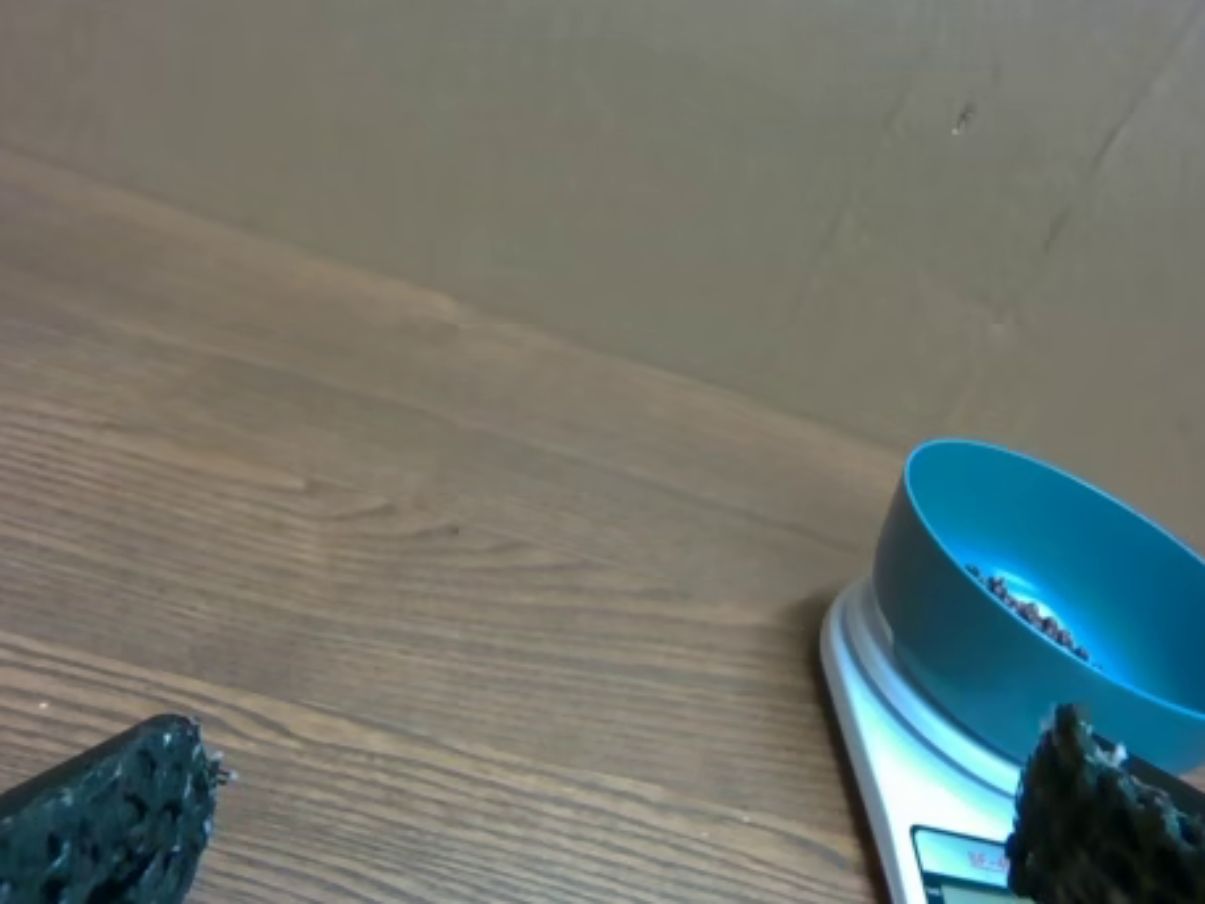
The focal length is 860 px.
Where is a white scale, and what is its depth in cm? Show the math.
Location: (934, 778)
Opposite edges: (861, 784), (988, 747)
Size in pixels = √((988 − 861)² + (784 − 747)²) = 132 px
Real size ≈ 5.1 cm
Depth = focal length × real size / size in pixels = 860 × 5.1 / 132 = 33.2 cm
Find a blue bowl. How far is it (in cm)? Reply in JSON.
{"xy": [1187, 683], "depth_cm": 37.0}
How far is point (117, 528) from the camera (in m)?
0.318
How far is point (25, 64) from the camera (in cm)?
52.3
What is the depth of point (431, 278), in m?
0.593
